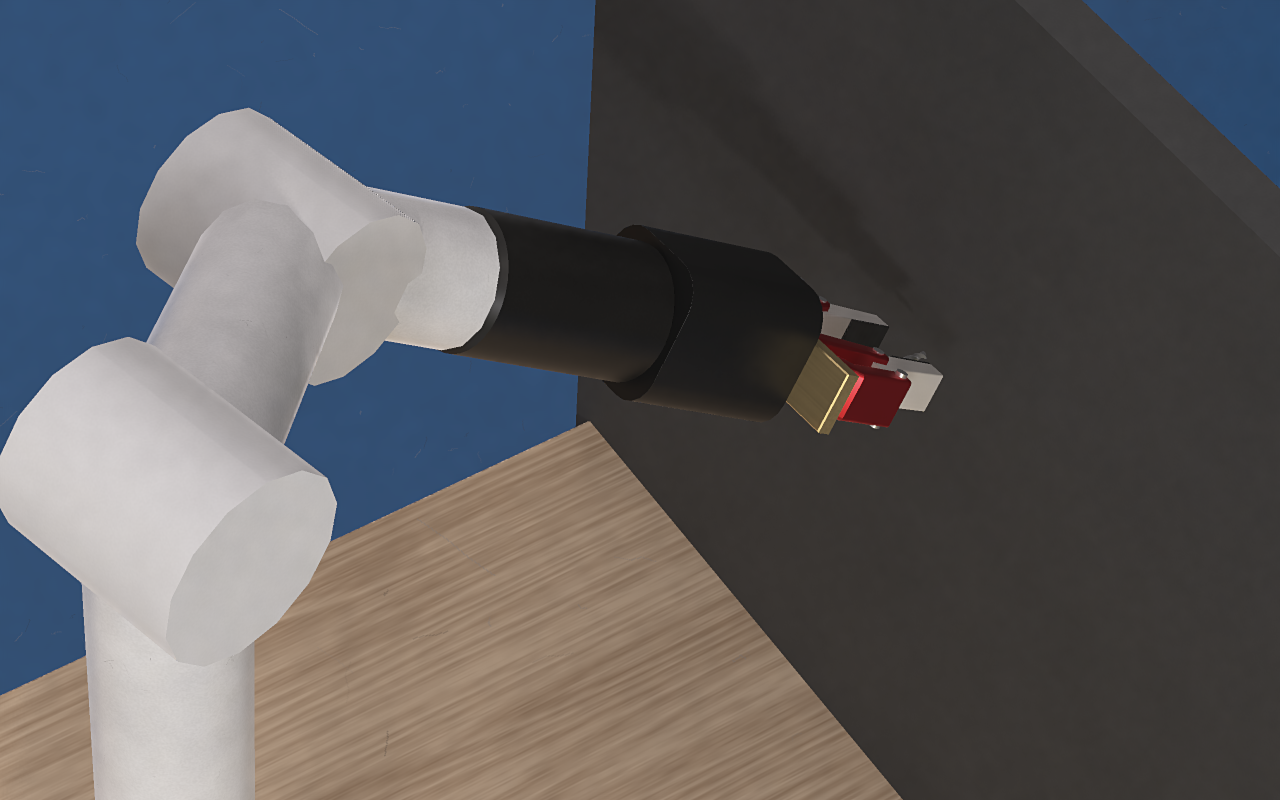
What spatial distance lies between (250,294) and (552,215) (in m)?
2.055

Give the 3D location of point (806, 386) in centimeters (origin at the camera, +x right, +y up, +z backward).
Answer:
(5.9, 0.5, -119.6)

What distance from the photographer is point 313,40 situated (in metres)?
3.169

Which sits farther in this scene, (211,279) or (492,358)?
(492,358)

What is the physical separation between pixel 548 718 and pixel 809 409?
0.375 metres

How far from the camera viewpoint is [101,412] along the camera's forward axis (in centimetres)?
89.4

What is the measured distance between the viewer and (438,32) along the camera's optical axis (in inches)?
125.33

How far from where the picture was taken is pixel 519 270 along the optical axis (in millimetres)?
1109

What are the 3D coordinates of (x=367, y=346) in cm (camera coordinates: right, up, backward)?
(-8.7, 1.7, -108.3)

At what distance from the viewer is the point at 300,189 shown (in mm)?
1050

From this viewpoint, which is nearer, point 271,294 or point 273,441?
point 273,441

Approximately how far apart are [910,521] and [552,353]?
300 mm

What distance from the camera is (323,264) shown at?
103.3 centimetres

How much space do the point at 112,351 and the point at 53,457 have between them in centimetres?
3.5

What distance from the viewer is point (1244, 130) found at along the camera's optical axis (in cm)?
314.5

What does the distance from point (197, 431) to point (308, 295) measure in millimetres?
127

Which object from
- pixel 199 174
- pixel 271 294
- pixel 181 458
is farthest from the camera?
pixel 199 174

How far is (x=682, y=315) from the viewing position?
1155 mm

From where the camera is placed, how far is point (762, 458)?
4.886 ft

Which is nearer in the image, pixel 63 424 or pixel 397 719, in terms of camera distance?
pixel 63 424

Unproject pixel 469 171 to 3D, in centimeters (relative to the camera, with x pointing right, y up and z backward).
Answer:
(-15.4, 20.6, -306.6)

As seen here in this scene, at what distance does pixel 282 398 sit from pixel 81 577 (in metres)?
0.085

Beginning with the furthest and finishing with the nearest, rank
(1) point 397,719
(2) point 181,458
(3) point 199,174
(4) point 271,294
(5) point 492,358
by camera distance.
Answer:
(1) point 397,719, (5) point 492,358, (3) point 199,174, (4) point 271,294, (2) point 181,458
